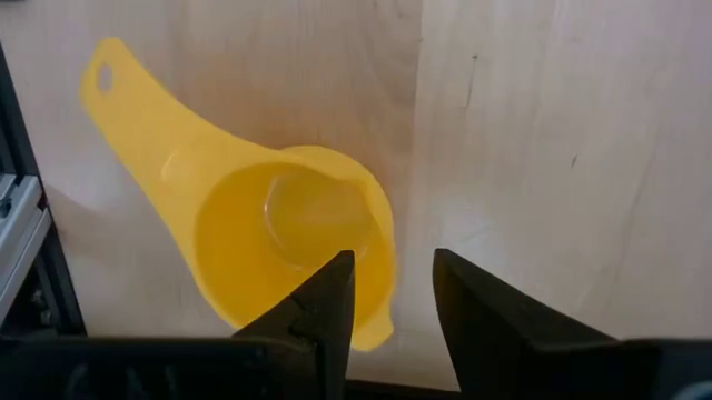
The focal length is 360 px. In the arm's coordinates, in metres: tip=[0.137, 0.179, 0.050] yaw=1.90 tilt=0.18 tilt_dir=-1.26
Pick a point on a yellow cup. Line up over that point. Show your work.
Yellow cup: pixel (288, 227)
Where the gripper would land: (404, 200)
Error right in the picture ≈ -0.054 m
Error up in the picture ≈ -0.014 m
Picture right, in the arm's axes = (cos(yaw), sin(yaw)) = (cos(1.90), sin(1.90)) = (-0.323, 0.946)
Picture up, in the arm's axes = (-sin(yaw), cos(yaw)) = (-0.946, -0.323)
Move = error right × picture right + error up × picture up = -0.054 × (-0.323, 0.946) + (-0.014) × (-0.946, -0.323) = (0.031, -0.047) m
Goal = tip + move = (0.137, 0.179) + (0.031, -0.047) = (0.168, 0.132) m
Length of the move = √(0.031² + (-0.047)²) = 0.056 m
Lined up before the move (within 0.02 m)? 0.056 ≥ 0.02, so no
